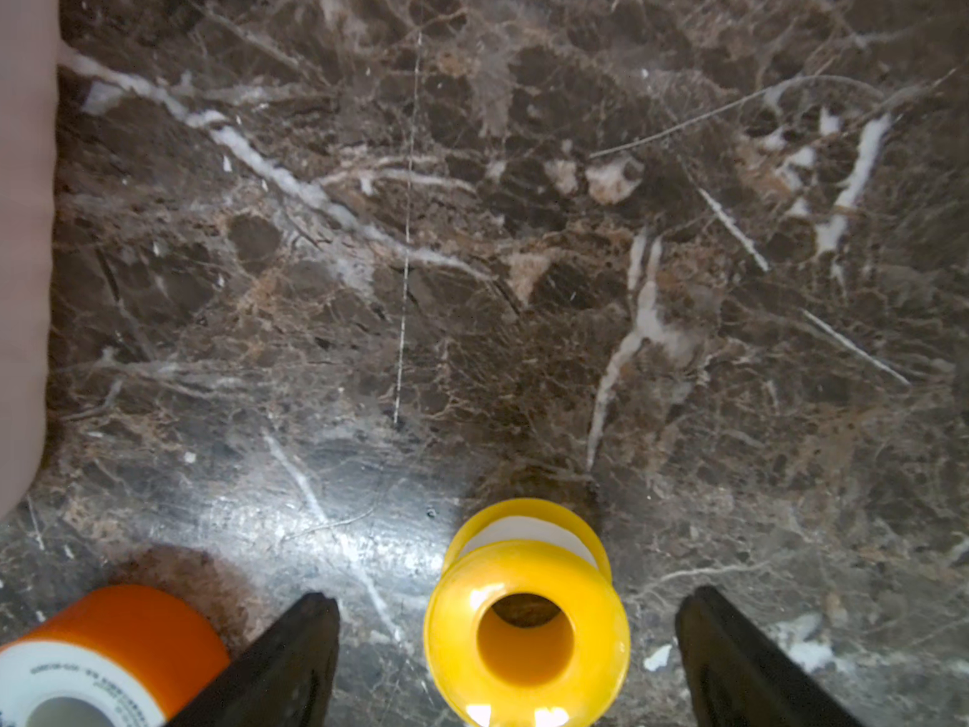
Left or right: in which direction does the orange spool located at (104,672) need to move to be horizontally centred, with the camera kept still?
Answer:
right
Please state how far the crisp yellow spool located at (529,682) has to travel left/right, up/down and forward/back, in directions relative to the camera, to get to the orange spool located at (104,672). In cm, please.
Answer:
12.6 centimetres to the left, 0.0 centimetres up and 0.4 centimetres forward
